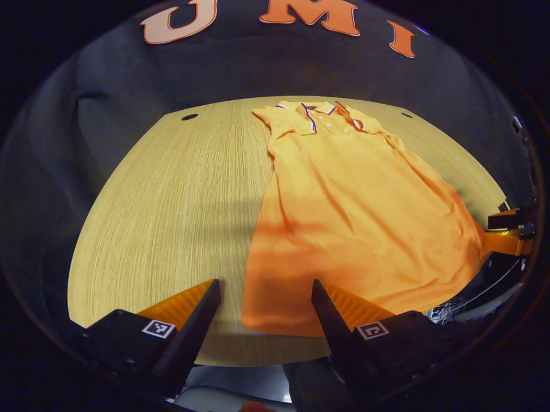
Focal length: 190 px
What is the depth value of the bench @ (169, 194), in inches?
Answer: 9.5
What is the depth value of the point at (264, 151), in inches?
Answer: 12.1
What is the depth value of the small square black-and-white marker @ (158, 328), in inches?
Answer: 2.2
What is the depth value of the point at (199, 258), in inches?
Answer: 7.0
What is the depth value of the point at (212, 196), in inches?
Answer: 9.3
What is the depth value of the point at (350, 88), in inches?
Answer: 22.0
